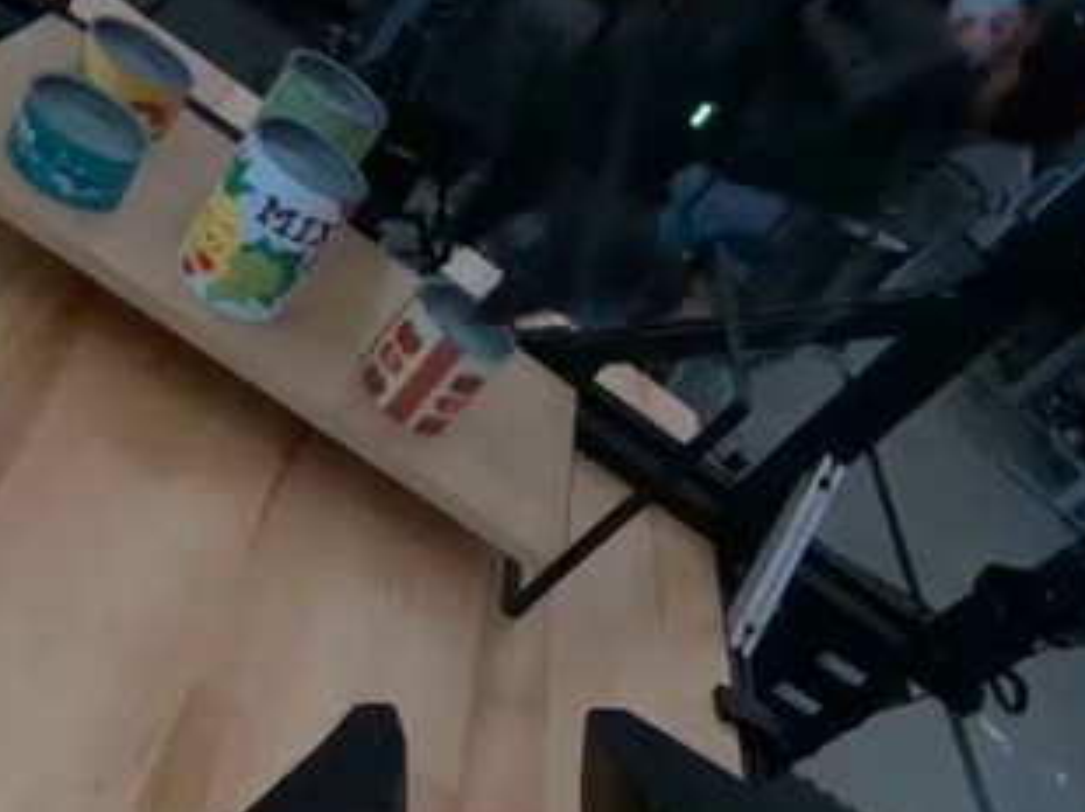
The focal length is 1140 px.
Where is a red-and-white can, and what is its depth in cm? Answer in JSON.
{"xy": [439, 355], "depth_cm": 58.6}
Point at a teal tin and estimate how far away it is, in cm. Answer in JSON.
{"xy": [78, 141], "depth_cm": 54.8}
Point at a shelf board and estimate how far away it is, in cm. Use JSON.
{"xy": [491, 474], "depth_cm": 64.2}
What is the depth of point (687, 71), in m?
0.461
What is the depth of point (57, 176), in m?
0.554
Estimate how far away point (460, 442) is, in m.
0.643
